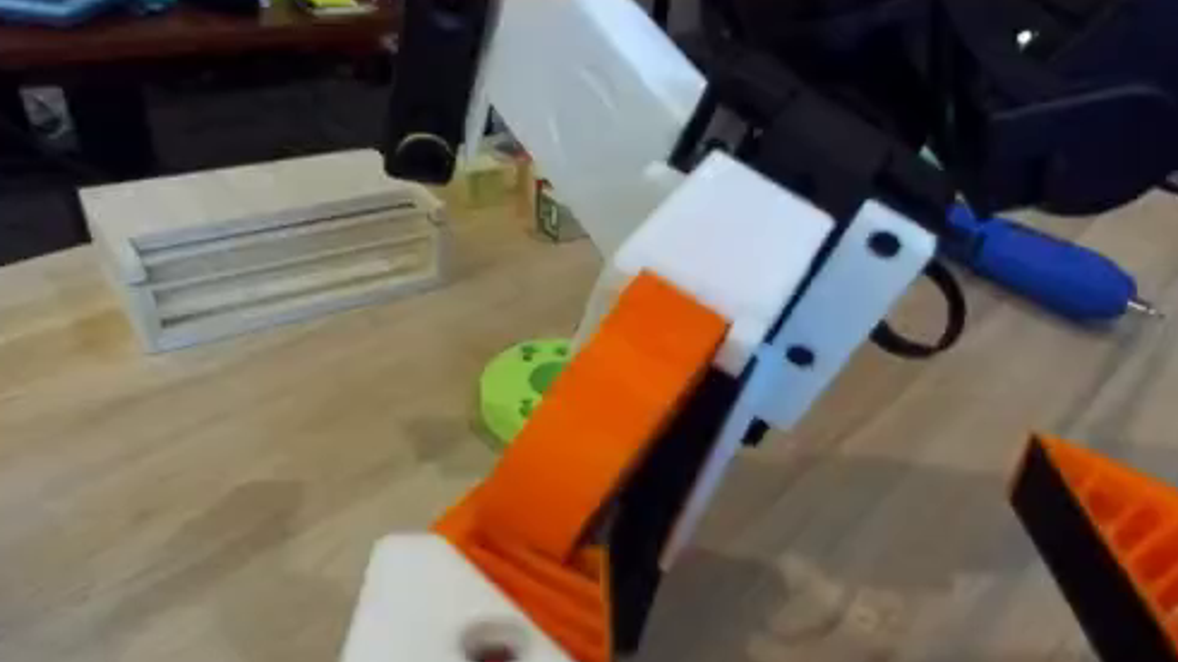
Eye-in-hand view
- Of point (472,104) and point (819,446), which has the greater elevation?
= point (472,104)
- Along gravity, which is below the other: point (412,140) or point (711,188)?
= point (412,140)
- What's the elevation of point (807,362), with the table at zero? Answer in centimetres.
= 16.3
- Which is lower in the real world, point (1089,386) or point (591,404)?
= point (1089,386)
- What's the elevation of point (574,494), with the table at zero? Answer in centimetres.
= 18.6
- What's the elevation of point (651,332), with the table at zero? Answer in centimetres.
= 20.6
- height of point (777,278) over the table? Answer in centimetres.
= 20.5
